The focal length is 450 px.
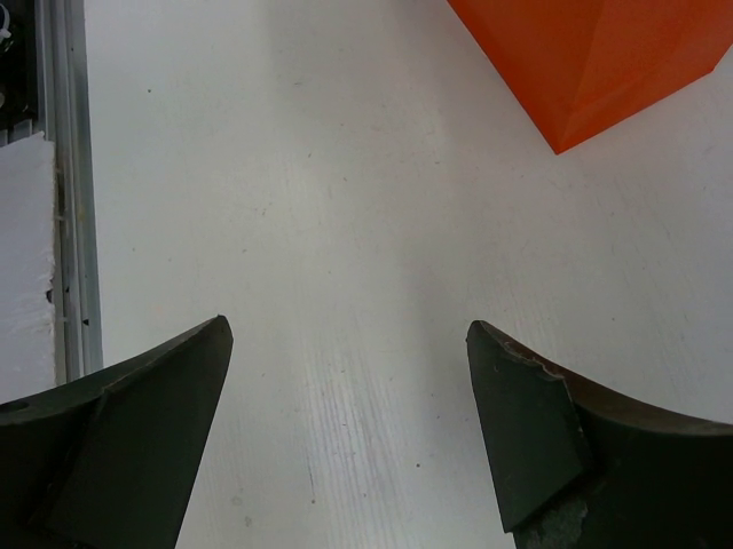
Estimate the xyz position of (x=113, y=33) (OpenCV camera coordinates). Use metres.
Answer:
(-0.247, -0.242, 0.432)

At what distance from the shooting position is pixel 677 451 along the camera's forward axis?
50 mm

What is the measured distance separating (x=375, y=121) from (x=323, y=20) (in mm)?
113

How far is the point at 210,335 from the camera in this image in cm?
13.0

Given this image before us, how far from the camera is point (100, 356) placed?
1.171 ft

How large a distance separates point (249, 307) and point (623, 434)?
0.297 meters

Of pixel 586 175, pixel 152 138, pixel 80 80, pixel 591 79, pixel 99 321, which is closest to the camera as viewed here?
pixel 591 79

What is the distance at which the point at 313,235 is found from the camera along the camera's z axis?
33.2 centimetres

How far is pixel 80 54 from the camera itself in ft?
1.478

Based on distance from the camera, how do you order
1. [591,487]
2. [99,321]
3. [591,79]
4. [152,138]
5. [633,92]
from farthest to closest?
1. [152,138]
2. [99,321]
3. [633,92]
4. [591,79]
5. [591,487]

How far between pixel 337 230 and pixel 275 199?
0.059m

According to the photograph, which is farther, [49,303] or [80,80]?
[80,80]

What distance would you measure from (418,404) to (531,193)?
15.9 centimetres

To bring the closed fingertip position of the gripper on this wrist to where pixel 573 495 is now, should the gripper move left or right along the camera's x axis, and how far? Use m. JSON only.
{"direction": "right", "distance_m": 0.041}

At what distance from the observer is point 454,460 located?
0.275 metres

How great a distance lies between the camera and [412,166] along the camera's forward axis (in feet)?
1.067

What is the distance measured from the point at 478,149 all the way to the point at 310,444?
0.234 m

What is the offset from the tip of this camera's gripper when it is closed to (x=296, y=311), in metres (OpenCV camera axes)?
(-0.044, 0.005, 0.173)

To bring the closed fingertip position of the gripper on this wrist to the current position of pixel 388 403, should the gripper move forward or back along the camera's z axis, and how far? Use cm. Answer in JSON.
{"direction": "forward", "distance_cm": 14.3}

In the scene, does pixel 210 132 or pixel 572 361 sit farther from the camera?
pixel 210 132

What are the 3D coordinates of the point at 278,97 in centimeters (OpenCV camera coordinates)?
(-7.2, -15.1, 36.8)

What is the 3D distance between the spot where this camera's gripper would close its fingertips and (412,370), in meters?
0.154

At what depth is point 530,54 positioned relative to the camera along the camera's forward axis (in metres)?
0.262

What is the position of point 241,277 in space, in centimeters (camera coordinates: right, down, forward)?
(-9.5, -0.3, 33.9)

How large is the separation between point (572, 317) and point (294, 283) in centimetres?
18.8

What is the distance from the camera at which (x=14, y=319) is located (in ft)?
1.246

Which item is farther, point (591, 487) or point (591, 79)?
point (591, 79)
